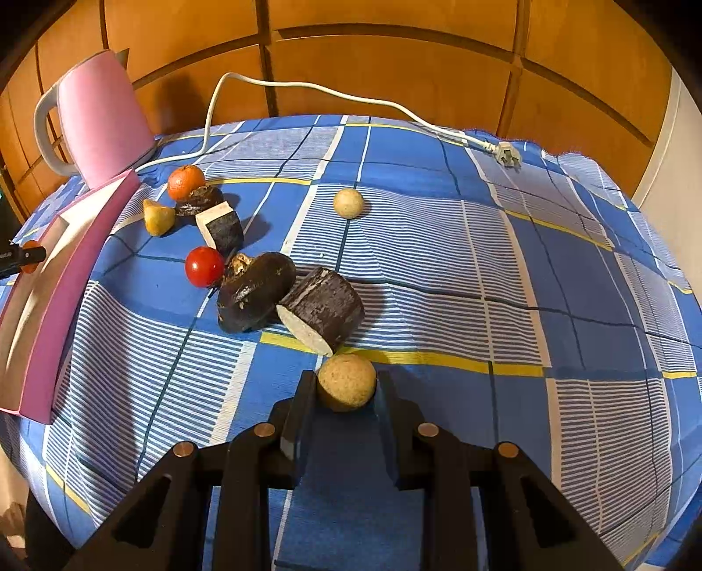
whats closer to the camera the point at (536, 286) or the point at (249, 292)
point at (249, 292)
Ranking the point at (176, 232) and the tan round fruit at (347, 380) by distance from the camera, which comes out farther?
point at (176, 232)
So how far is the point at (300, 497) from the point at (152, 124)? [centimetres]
65.5
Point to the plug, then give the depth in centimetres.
(507, 154), 25.6 cm
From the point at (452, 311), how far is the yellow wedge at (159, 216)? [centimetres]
22.7
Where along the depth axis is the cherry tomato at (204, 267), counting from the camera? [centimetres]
14.6
